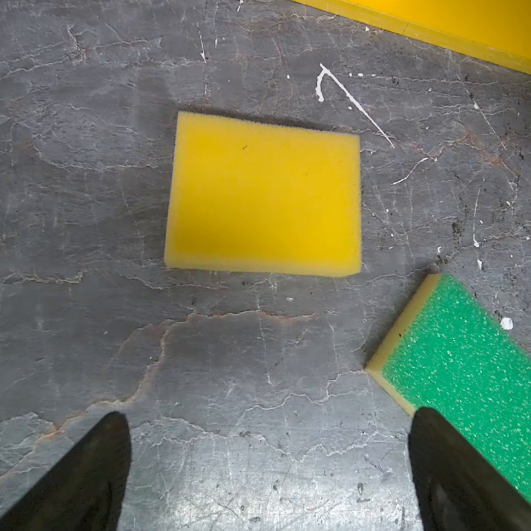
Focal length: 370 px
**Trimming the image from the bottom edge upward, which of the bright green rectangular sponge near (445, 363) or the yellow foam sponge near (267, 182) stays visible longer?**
the yellow foam sponge

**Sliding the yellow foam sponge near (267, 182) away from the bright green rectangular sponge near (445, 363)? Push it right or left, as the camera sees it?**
left

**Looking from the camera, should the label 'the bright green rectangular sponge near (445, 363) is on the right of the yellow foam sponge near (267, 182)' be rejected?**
no

